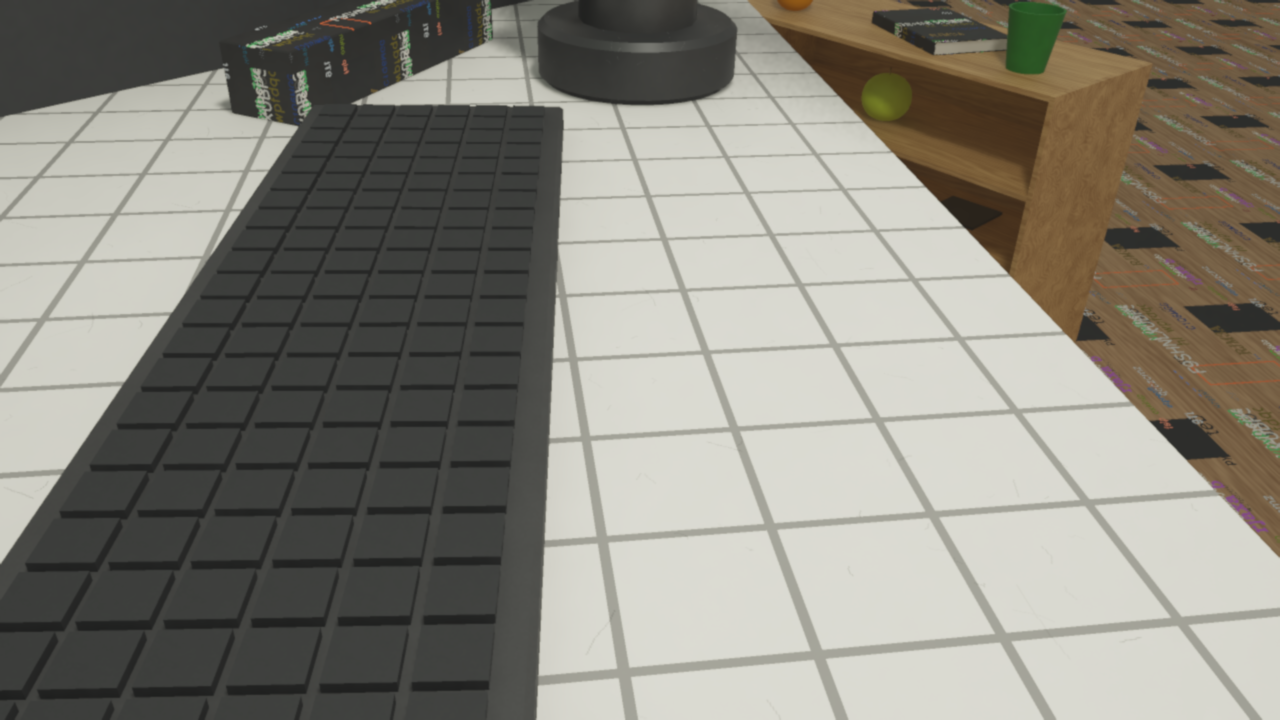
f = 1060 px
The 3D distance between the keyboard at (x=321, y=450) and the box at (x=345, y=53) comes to 352 millimetres.
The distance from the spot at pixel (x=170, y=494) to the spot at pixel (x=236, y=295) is 109 millimetres.
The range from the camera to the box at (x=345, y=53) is 574 millimetres.
